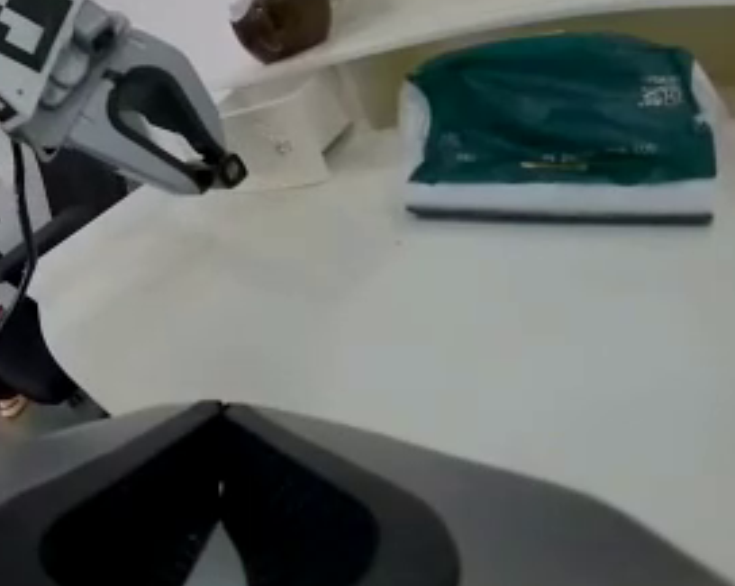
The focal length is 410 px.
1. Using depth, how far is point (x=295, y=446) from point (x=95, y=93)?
23.8 cm
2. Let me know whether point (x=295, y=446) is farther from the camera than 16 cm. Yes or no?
no
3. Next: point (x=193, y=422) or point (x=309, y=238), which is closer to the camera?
point (x=193, y=422)
